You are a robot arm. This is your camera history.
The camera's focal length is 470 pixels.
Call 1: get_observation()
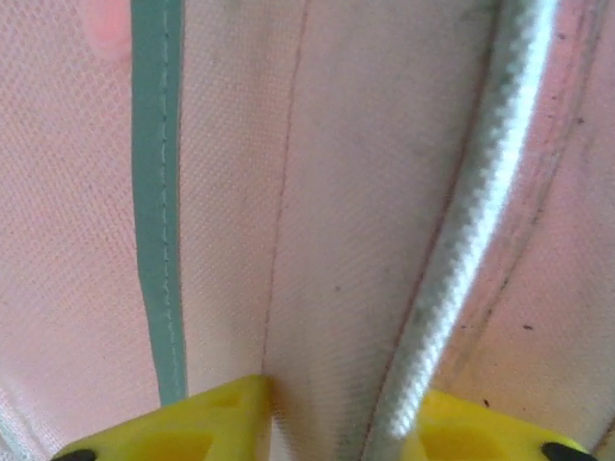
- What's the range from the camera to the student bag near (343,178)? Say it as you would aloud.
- seven centimetres
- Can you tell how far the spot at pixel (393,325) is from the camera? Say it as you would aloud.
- seven centimetres
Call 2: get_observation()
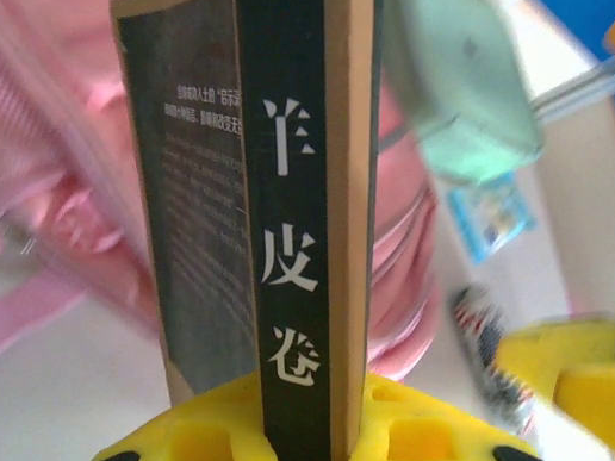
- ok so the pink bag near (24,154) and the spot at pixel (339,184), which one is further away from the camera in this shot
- the pink bag near (24,154)
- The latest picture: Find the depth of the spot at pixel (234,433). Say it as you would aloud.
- seven centimetres
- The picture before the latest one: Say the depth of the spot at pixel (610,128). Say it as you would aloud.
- seven centimetres
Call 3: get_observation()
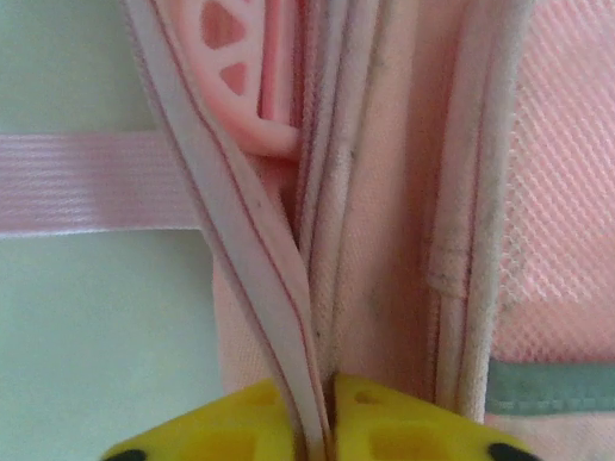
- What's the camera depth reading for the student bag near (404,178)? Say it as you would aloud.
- ten centimetres
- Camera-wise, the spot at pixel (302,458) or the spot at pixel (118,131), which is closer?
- the spot at pixel (302,458)
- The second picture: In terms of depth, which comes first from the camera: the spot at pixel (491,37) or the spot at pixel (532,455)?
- the spot at pixel (532,455)
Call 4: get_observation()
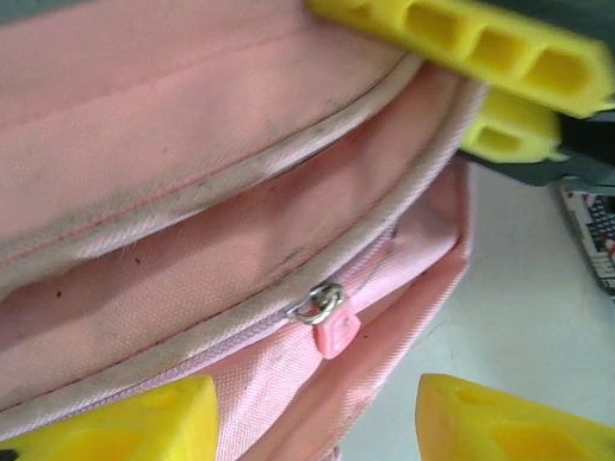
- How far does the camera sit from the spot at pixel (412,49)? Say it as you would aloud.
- nine centimetres
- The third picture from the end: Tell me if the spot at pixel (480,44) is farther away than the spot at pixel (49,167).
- yes
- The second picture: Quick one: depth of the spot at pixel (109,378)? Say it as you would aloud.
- twenty-seven centimetres
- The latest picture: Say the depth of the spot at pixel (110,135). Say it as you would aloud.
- nine centimetres
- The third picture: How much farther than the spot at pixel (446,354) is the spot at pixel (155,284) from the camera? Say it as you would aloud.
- four centimetres
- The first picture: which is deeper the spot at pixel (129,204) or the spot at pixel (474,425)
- the spot at pixel (129,204)
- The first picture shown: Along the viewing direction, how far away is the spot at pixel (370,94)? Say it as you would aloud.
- seven centimetres
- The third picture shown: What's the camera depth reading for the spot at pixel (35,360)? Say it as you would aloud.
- twelve centimetres
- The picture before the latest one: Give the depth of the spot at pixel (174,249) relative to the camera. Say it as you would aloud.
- thirteen centimetres
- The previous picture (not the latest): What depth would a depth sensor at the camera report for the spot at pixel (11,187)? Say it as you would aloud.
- eleven centimetres
